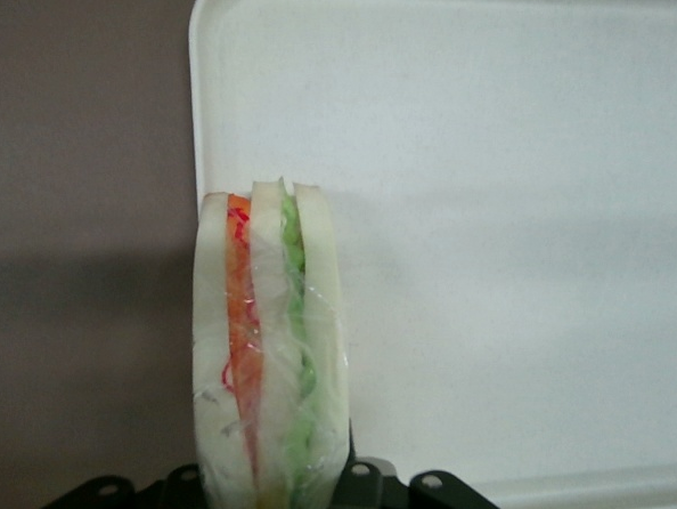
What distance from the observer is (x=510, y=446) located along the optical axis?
0.755 feet

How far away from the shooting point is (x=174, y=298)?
20.7 cm

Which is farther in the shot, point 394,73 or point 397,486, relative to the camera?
point 394,73

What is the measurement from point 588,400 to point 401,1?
8.89 inches

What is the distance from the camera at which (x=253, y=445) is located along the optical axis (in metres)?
0.106

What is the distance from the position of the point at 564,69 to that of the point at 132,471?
29.0 cm

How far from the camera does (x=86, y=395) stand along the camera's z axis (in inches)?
8.08

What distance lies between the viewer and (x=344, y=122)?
209 mm

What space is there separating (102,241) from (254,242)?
0.109 m

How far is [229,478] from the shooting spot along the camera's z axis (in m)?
0.104

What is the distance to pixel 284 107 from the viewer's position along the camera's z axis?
8.09 inches

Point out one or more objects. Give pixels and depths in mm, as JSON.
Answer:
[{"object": "sandwich", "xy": [271, 360], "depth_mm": 114}]

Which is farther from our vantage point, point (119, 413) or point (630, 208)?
point (630, 208)

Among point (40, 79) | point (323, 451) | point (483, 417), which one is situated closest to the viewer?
point (323, 451)

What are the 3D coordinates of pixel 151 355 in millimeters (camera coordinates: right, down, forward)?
(-88, 47, 207)

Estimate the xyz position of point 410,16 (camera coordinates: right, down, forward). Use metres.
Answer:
(0.034, -0.113, 0.210)

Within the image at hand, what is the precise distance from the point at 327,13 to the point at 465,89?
0.245 ft

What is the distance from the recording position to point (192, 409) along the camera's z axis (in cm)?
21.1
